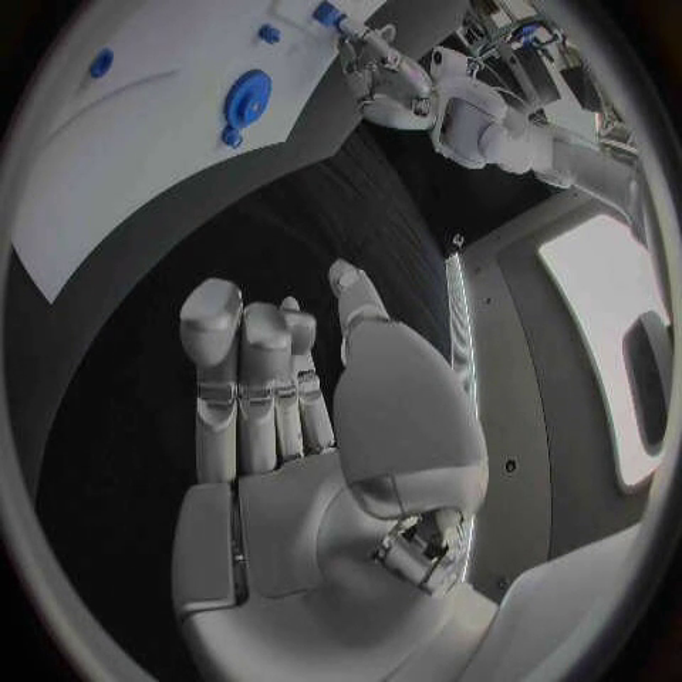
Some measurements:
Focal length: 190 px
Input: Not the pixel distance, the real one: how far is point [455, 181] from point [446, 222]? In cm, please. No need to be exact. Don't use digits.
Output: fifty-one centimetres
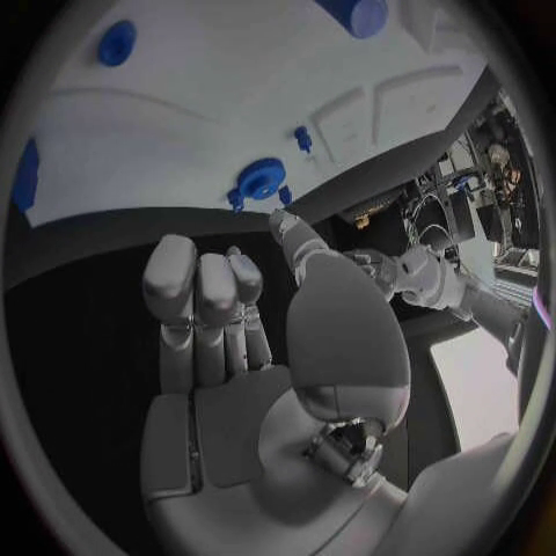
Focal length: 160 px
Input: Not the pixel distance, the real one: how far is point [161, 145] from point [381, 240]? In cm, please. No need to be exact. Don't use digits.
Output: two hundred ninety-three centimetres
